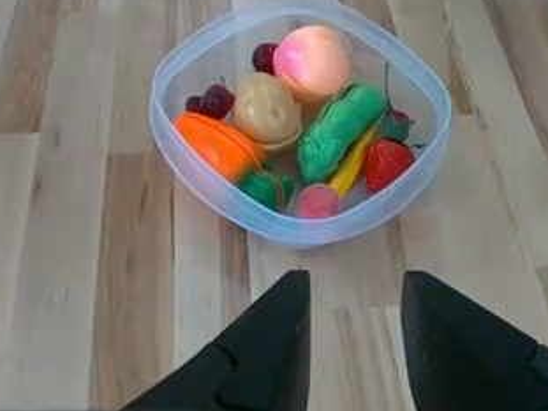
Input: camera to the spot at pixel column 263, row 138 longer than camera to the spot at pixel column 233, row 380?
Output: yes
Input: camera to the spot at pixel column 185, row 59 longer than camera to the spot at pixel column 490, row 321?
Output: yes
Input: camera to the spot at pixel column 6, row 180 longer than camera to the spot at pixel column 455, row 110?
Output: no
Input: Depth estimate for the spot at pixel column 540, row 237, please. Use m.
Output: That's 0.374 m.
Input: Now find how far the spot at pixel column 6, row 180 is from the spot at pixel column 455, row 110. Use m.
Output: 0.319 m or so.
